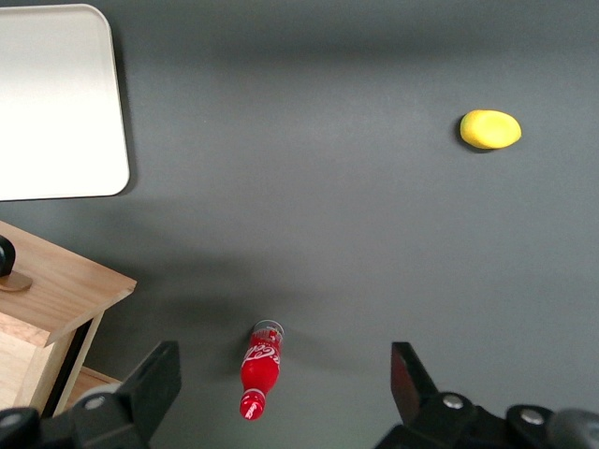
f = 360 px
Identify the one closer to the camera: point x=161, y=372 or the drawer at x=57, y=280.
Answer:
Point x=161, y=372.
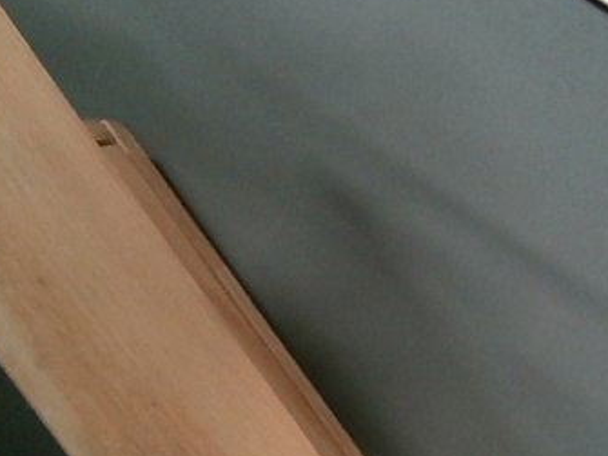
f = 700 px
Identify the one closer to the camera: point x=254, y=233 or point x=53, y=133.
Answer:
Point x=53, y=133.
